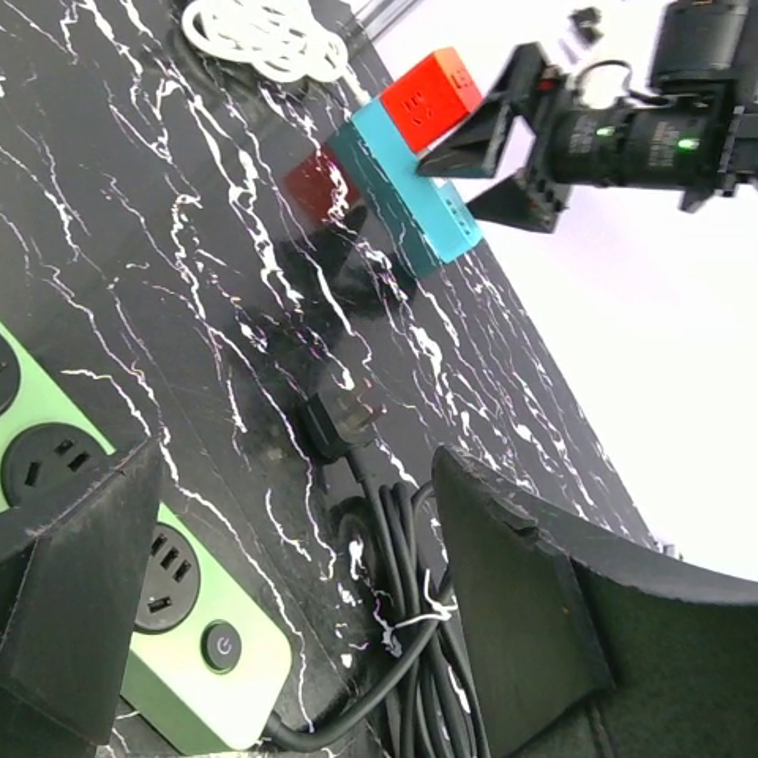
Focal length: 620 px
Distance between end-effector fingertips and the black plug seen at 338,419, in mm?
=> 177
Is the light green power strip seen at 207,711 leftwards compared to the claw? Reply YES or NO.
=> YES
